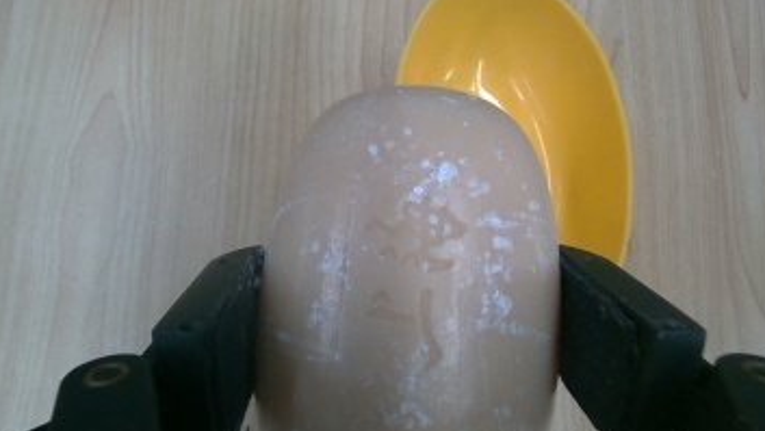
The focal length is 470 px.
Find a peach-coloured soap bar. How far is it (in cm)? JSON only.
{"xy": [410, 299], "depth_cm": 7.1}
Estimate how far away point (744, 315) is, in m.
0.20
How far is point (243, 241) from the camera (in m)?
0.19
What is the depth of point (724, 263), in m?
0.20
